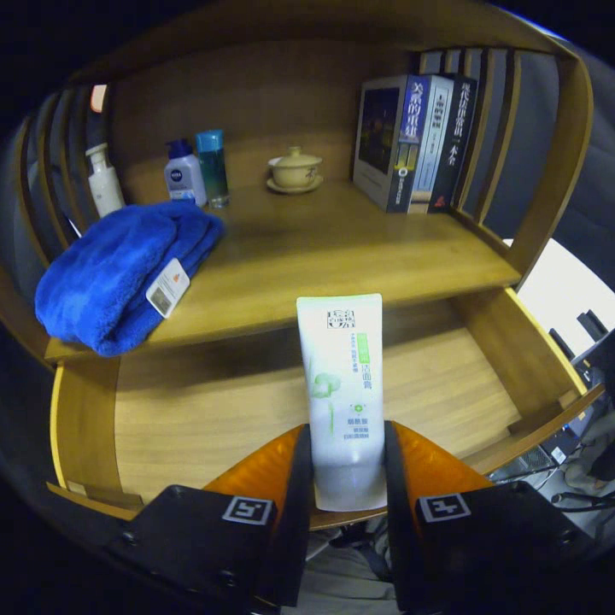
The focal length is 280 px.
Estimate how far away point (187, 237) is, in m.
0.218
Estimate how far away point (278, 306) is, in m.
0.222
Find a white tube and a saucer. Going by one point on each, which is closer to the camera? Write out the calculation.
White tube: at (339, 321), depth ≈ 13.4 cm
Saucer: at (317, 182), depth ≈ 40.7 cm
Comparison: 13.4 < 40.7
Closer to the camera: white tube
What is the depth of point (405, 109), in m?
0.232
